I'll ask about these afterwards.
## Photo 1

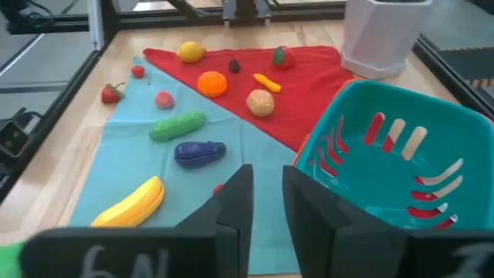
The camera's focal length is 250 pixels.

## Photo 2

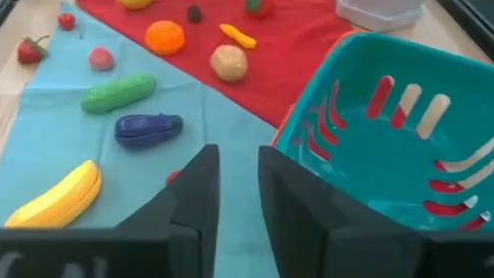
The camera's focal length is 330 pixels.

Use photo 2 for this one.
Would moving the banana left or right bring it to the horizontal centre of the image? right
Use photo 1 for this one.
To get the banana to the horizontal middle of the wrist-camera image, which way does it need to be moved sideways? right
